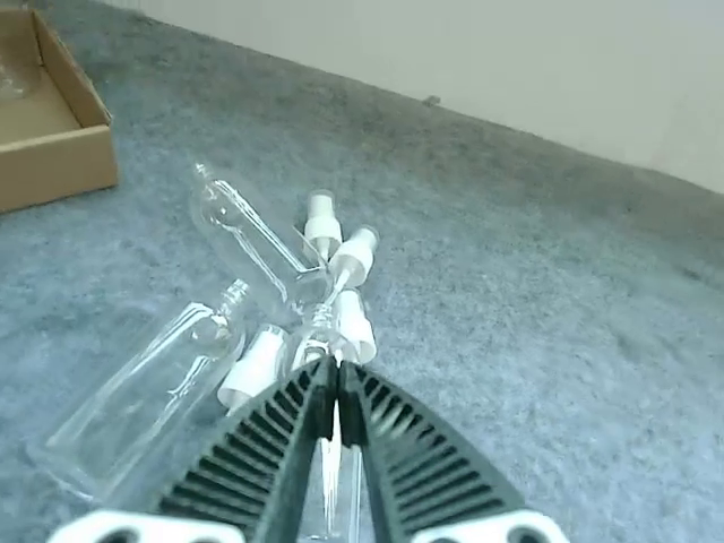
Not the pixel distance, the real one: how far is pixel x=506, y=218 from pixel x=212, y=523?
327 mm
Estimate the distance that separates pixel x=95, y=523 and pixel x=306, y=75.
417 mm
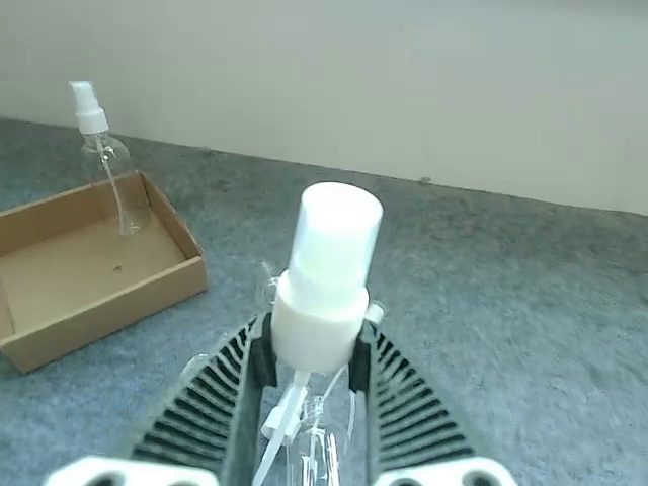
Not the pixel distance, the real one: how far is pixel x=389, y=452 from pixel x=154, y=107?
533 mm
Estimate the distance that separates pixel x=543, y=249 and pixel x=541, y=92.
149 mm
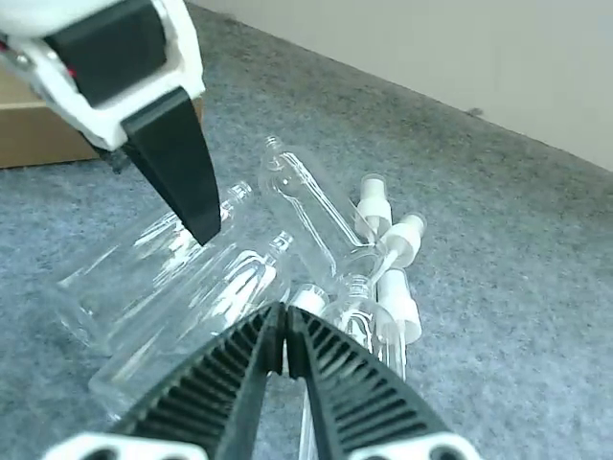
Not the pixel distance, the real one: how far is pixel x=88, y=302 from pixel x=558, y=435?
236 mm
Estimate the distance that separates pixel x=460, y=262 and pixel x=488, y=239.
36 mm
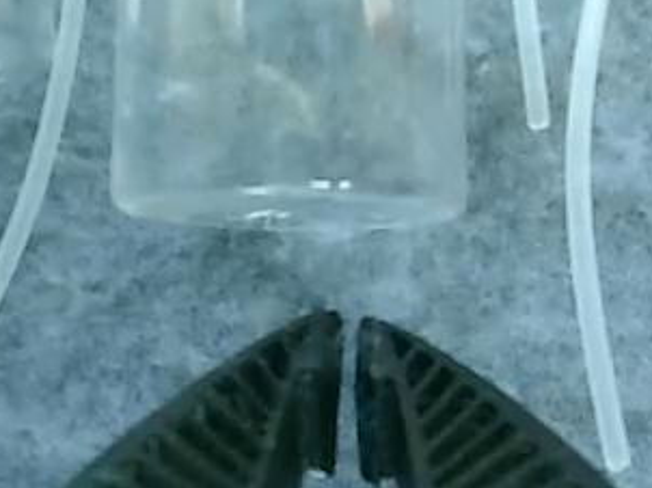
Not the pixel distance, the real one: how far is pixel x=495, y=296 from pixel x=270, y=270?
32 mm
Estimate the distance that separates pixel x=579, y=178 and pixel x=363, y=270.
33 mm
